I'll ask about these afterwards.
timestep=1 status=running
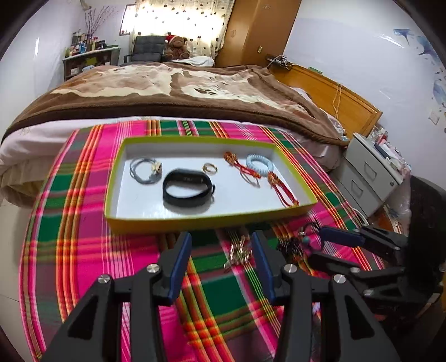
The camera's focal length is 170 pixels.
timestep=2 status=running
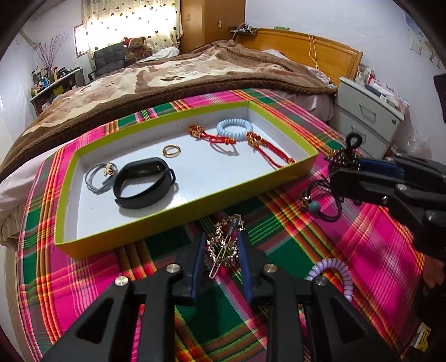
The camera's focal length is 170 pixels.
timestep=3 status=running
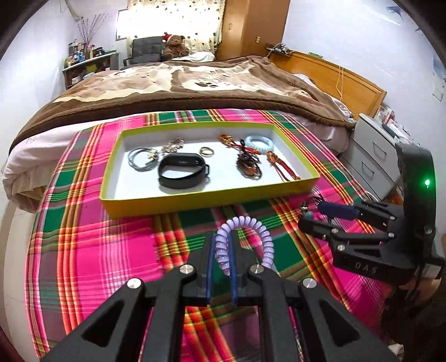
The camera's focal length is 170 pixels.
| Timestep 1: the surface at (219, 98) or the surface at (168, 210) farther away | the surface at (219, 98) |
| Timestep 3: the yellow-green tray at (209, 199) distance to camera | 181 mm |
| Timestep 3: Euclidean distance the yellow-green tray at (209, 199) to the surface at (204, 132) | 149 mm |
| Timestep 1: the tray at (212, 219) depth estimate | 174 mm |
